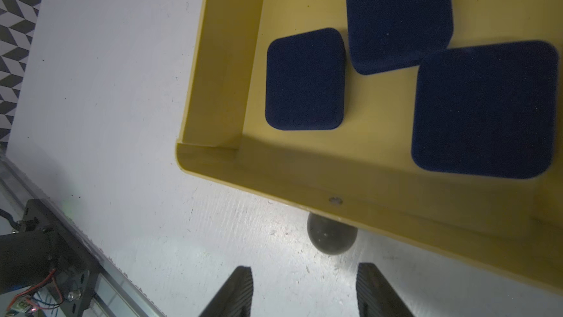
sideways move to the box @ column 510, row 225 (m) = right 0.112
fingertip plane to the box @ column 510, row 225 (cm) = 2.1
